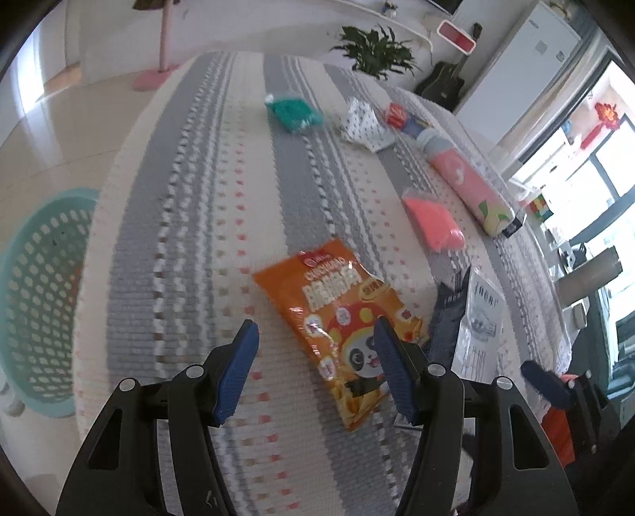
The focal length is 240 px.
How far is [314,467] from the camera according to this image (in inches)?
4.01

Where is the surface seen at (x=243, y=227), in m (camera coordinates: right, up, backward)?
(-0.049, 0.023, -0.157)

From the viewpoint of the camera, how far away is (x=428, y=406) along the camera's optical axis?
6.1cm

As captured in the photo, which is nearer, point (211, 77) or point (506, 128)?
point (211, 77)

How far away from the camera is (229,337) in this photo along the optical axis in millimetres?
123

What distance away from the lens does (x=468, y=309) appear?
0.483ft

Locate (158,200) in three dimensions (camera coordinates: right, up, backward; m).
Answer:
(-0.113, 0.044, -0.144)

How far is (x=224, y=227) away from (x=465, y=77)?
7.477ft

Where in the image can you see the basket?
(40,302)

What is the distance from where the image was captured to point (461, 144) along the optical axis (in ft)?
1.326

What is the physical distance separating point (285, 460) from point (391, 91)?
58.4 cm

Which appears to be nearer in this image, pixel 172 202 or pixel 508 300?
pixel 172 202

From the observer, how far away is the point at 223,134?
193 mm

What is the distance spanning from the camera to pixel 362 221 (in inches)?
7.64

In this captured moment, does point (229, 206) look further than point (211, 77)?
No

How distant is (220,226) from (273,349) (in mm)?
86

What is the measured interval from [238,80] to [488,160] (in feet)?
1.803

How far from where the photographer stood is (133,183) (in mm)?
143
